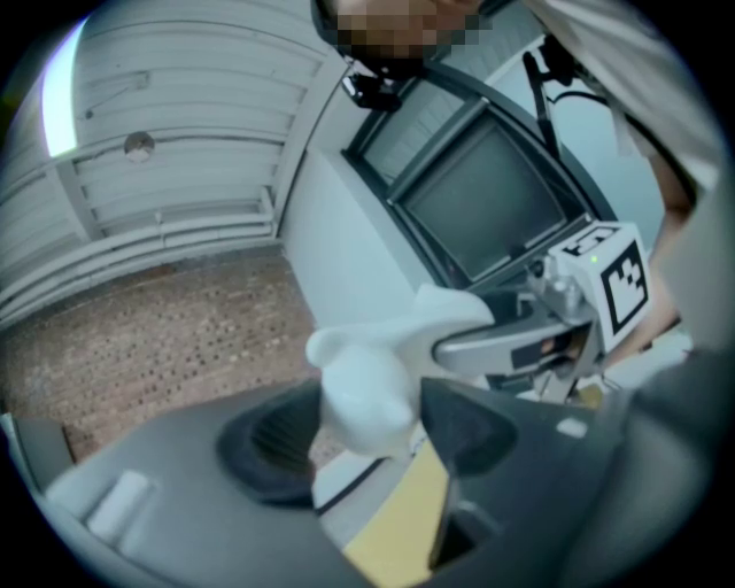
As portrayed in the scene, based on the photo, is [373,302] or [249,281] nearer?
[373,302]

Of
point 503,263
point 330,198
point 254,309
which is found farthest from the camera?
point 254,309

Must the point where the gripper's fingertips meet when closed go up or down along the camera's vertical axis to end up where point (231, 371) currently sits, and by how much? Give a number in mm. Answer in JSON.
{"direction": "down", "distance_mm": 579}

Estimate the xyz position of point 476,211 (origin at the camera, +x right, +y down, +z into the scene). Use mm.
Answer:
(698, -540, 976)

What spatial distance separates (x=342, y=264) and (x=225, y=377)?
1.313 m

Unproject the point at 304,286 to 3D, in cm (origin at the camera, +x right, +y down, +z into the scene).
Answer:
(-67.5, -7.8, 174.9)

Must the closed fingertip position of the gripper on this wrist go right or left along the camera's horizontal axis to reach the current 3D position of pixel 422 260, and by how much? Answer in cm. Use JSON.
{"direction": "right", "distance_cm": 32.1}

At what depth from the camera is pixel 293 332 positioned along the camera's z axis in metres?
1.577

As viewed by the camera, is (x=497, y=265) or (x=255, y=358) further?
(x=255, y=358)

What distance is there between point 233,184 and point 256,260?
821mm

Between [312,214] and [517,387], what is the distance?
2069 mm

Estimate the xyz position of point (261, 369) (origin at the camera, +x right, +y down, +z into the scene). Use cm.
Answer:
(-91.9, 64.0, 127.0)

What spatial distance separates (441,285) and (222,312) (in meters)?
1.786

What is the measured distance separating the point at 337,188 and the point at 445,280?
37.44 inches

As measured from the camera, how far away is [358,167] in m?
1.251

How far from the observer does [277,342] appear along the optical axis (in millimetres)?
1449

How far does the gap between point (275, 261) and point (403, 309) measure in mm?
1591

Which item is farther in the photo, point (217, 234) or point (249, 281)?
point (249, 281)

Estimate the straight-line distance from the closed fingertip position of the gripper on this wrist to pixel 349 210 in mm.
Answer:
1127

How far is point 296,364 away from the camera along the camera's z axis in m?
1.450

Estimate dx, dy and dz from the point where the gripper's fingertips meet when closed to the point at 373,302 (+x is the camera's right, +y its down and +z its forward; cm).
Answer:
(1.9, 0.2, 99.0)

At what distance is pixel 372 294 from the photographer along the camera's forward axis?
108.7cm

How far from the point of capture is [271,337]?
1444mm

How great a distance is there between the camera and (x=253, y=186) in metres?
1.432

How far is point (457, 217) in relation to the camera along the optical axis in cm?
106.3

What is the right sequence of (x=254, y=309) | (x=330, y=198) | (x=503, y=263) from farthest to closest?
1. (x=254, y=309)
2. (x=330, y=198)
3. (x=503, y=263)

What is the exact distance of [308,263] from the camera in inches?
62.69
